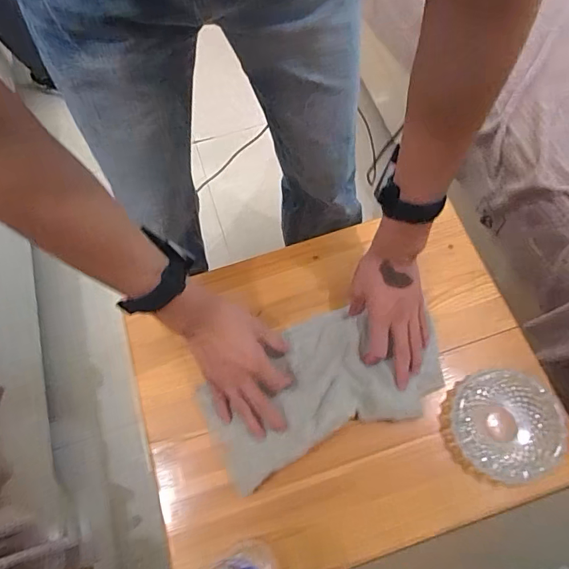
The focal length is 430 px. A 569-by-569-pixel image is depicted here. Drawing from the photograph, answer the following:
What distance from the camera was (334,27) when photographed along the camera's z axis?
20.41 inches

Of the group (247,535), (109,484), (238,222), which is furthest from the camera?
(238,222)

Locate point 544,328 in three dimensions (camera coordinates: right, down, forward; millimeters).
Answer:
(457, 78, 754)

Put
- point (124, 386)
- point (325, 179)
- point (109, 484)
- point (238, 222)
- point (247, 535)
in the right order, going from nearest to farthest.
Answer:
point (247, 535) < point (325, 179) < point (109, 484) < point (124, 386) < point (238, 222)

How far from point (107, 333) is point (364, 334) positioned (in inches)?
37.95

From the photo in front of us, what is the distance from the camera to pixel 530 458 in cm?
49.7

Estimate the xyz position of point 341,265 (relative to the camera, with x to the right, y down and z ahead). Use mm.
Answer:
(79, -27, 598)

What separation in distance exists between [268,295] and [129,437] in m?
0.78

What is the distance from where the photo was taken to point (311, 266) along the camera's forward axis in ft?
1.98

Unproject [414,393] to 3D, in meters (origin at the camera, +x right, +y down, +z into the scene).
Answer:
(0.160, 0.134, 0.528)

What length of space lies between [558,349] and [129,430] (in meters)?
1.02

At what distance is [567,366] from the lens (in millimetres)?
724

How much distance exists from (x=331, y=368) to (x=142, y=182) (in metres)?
0.35

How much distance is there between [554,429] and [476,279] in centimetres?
20.7

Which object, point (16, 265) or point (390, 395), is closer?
point (390, 395)

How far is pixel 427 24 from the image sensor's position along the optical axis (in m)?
0.33

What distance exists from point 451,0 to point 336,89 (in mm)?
292

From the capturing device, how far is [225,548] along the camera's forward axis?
0.50 m

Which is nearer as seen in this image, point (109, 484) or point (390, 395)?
point (390, 395)

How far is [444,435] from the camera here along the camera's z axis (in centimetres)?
52.0

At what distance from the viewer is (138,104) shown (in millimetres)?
535

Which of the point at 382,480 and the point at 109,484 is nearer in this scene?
the point at 382,480

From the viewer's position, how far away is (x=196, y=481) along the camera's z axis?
0.52 metres
